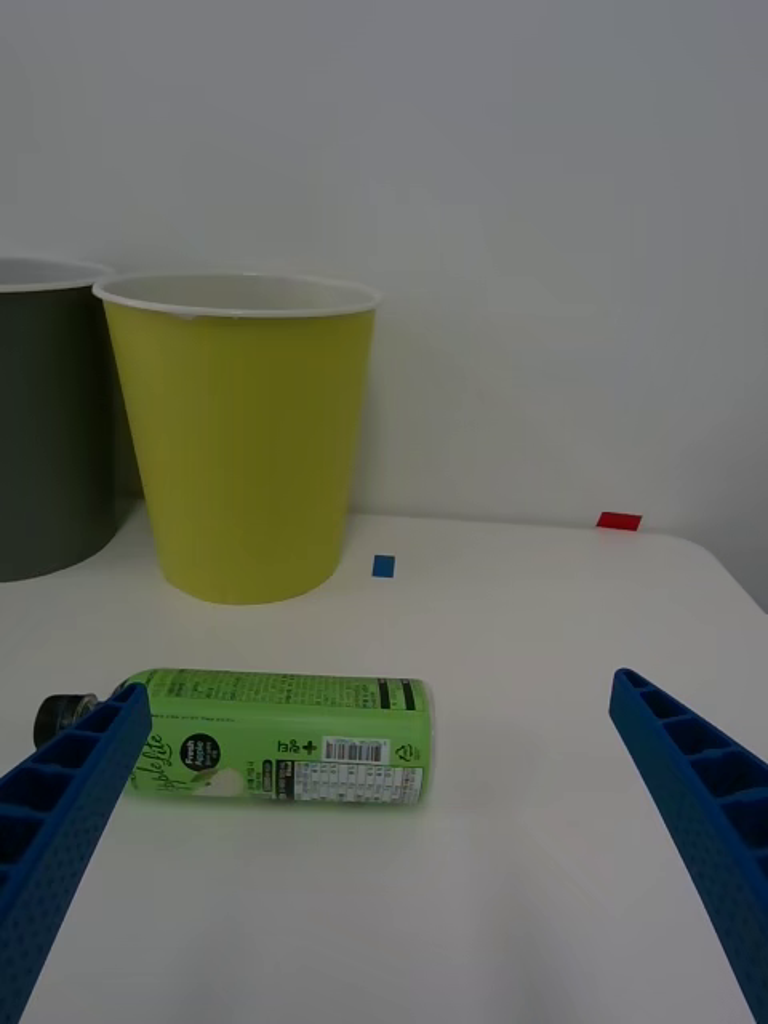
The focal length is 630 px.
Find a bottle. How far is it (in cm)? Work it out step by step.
Position in the image: (199, 730)
Edges: (270, 798), (276, 675)
Size in the image = √((276 - 270)² + (798 - 675)²) = 123 px
Physical size ≈ 6.1 cm
Depth = focal length × physical size / size in the image = 630 × 6.1 / 123 = 31.2 cm
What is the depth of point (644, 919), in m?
0.291
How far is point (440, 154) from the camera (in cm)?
51.1
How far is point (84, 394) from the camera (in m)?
0.480
